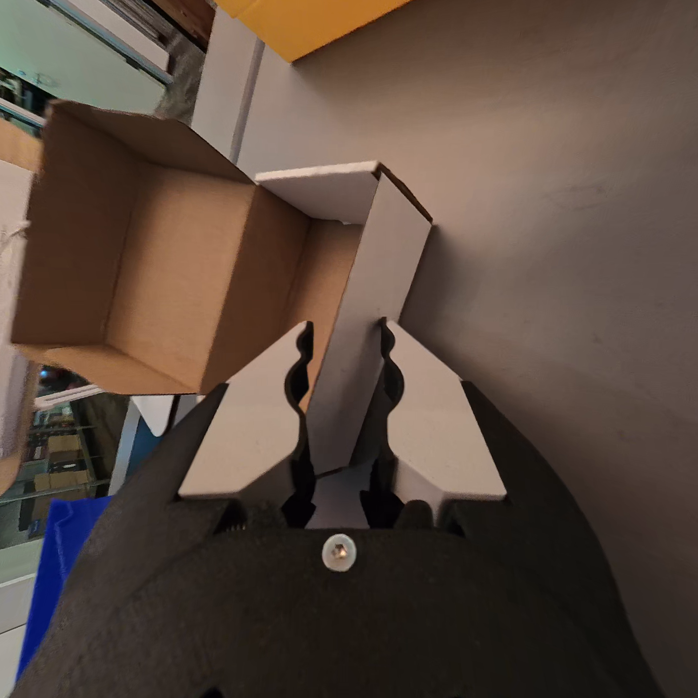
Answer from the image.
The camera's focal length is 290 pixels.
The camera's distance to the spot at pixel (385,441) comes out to 2.9 in.
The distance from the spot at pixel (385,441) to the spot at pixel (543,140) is 6.0 in.
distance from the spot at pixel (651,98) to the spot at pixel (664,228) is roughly 2.0 in
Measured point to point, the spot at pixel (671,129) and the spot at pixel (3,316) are 16.8 in apart.
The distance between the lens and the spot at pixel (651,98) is 4.3 in.
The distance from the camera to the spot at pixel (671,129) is 4.2 in.
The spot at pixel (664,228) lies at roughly 4.1 in from the camera.
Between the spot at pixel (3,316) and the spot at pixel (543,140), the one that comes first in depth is the spot at pixel (543,140).
